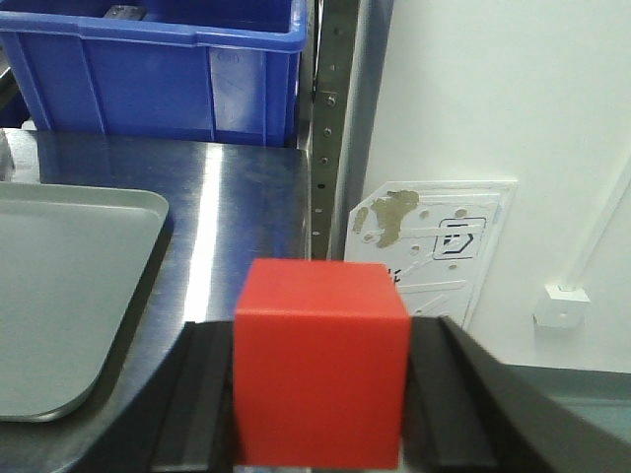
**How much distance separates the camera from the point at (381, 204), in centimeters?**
88.4cm

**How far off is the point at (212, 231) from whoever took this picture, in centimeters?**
44.8cm

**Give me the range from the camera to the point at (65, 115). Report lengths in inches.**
22.8in

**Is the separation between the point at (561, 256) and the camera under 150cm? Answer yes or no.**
yes

